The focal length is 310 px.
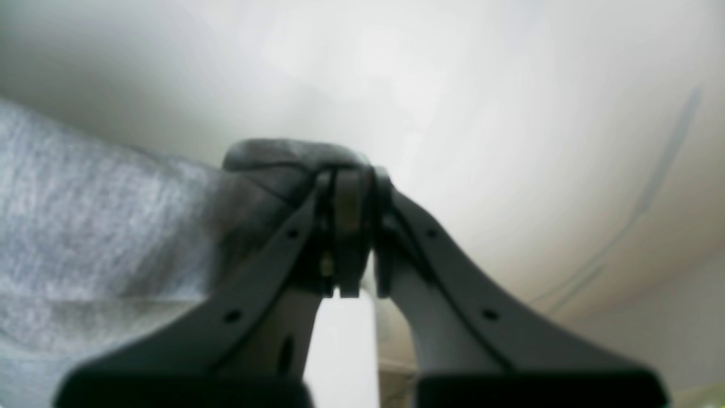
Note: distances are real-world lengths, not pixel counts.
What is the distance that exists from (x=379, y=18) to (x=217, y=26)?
0.216 meters

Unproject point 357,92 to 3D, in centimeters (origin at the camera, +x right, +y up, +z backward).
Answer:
(-0.9, 17.3, -47.9)

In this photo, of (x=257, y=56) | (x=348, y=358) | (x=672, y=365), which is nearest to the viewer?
(x=257, y=56)

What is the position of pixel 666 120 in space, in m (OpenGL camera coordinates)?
(0.548, 0.151, -0.553)

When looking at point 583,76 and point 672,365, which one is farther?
point 672,365

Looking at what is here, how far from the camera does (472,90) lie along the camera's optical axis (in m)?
0.491

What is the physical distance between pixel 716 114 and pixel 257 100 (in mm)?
803

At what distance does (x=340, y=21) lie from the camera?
16.28 inches

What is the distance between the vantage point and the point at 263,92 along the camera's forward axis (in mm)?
471

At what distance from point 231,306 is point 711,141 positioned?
2.930ft

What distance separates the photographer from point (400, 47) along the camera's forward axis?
440 millimetres

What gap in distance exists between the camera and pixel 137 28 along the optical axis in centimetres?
40.4

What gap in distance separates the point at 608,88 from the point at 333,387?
0.700m

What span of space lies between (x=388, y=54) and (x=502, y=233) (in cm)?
51.0

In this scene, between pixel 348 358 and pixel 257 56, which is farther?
pixel 348 358

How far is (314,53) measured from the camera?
0.438 meters

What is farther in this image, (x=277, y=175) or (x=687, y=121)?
(x=687, y=121)

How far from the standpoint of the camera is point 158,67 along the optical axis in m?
0.438

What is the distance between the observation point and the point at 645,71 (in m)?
0.488

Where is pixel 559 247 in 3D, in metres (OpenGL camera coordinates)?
(0.511, -0.111, -0.803)

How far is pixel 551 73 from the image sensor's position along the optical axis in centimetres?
48.2

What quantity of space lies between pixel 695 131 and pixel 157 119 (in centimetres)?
95.6

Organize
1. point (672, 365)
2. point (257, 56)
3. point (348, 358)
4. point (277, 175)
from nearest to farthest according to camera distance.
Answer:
point (277, 175)
point (257, 56)
point (348, 358)
point (672, 365)
